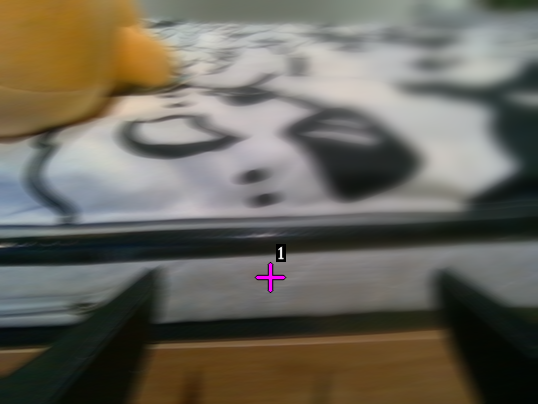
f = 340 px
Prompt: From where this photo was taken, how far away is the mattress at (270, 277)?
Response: 20.2 centimetres

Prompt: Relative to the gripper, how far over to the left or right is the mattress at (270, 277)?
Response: 0.7 centimetres left

